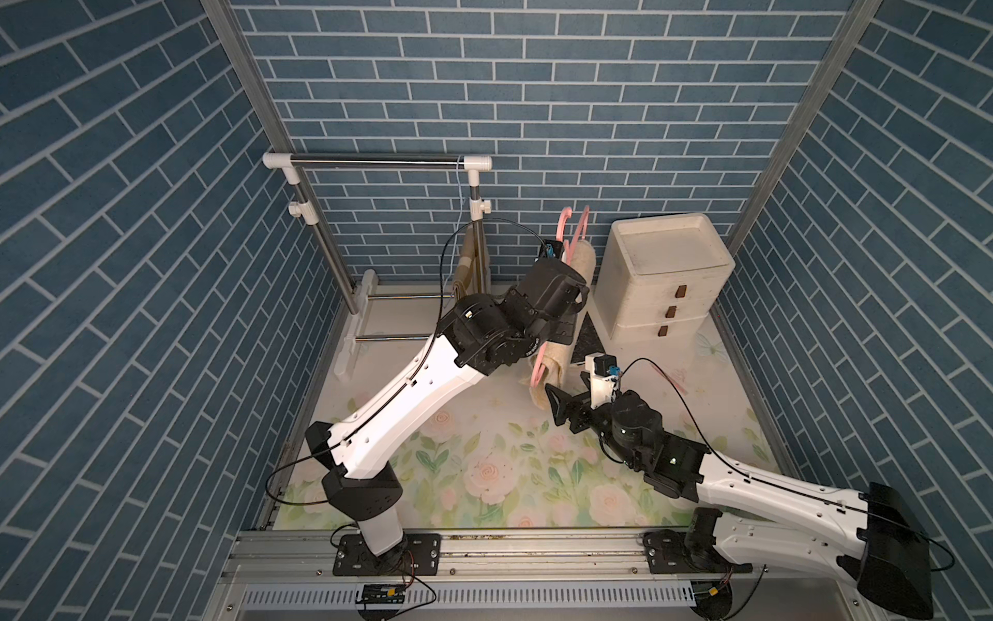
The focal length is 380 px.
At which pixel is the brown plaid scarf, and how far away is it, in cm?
(475, 261), 93.9 cm
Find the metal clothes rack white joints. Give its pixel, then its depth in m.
(359, 302), 1.129 m
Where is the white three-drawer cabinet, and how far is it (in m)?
(659, 278), 0.909 m
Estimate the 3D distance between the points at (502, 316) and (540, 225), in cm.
72.7
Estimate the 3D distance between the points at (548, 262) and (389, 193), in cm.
74.6
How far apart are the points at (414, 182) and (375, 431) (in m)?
0.770
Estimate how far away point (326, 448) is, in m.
0.417
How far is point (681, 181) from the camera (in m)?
0.997
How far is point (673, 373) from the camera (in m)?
1.028
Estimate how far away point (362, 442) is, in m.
0.409
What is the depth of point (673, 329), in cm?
106.0
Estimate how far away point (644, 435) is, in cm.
54.8
